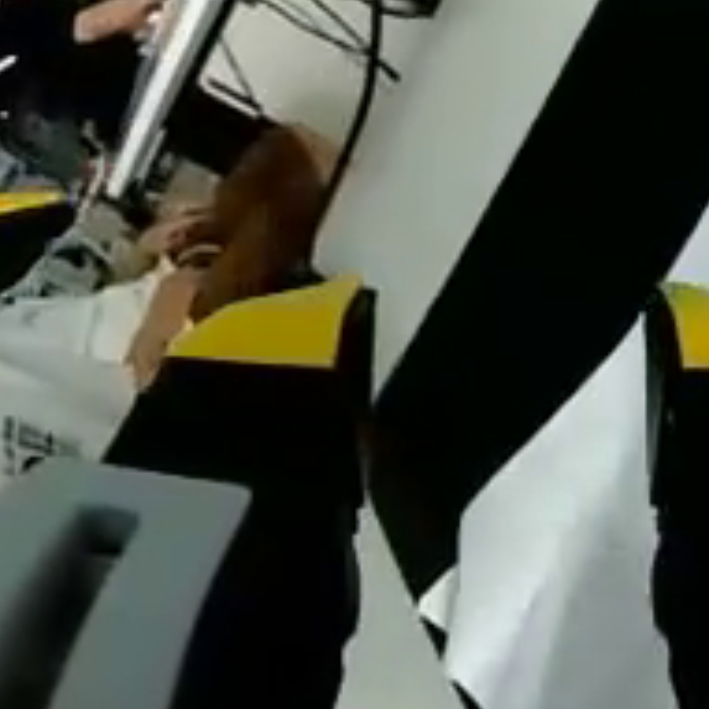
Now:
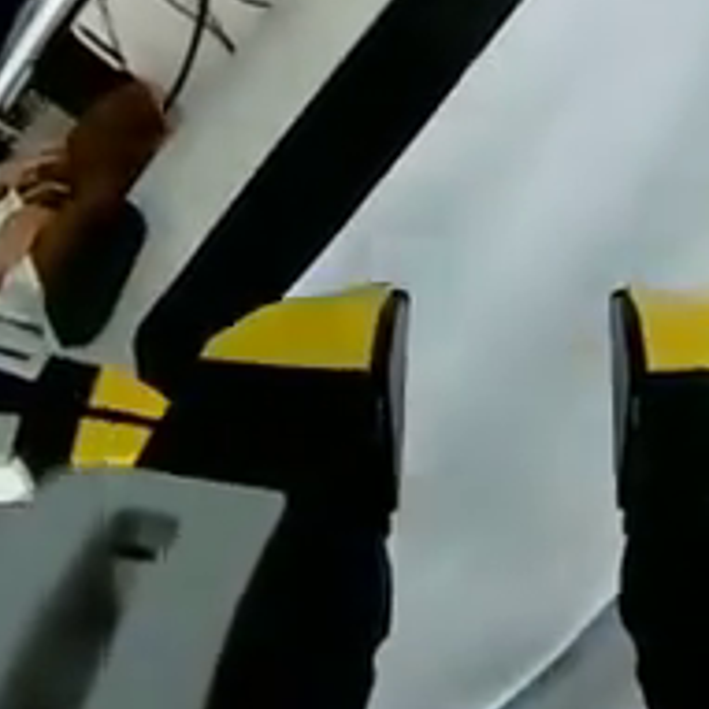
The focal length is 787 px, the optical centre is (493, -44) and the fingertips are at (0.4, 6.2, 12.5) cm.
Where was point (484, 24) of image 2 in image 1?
out of view
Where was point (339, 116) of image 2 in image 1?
[596, 106]
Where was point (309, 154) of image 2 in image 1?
[565, 156]
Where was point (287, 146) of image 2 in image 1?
[532, 149]
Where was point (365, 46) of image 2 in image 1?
[608, 9]
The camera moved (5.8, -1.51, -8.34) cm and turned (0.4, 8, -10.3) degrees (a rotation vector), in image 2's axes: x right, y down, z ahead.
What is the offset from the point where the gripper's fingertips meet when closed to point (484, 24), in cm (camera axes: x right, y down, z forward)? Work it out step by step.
Match in image 1: out of view, so can't triangulate
Estimated depth ≈ 30.3 cm
Right of the camera = (x - centre x) * depth / focal length = (484 - 493) * 30.3 / 787 = -0.3 cm
Down from the camera = (y - centre y) * depth / focal length = (24 - (-44)) * 30.3 / 787 = 2.6 cm
Offset = (right, down, depth) - fingertips = (-0.3, 2.6, 30.3) - (0.4, 6.2, 12.5) = (-0.7, -3.6, 17.8) cm
Is that point where the fingertips would close? no
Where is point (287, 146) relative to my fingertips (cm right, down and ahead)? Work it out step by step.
Match in image 1: (532, 149)
Lens distortion: too large to triangulate
Estimated depth ≈ 35.1 cm
Right of the camera ≈ -9.6 cm
Down from the camera ≈ 8.9 cm
Offset = (right, down, depth) - fingertips = (-9.6, 8.9, 35.1) - (0.4, 6.2, 12.5) = (-10.0, 2.7, 22.6) cm
Is that point where the fingertips would close? no
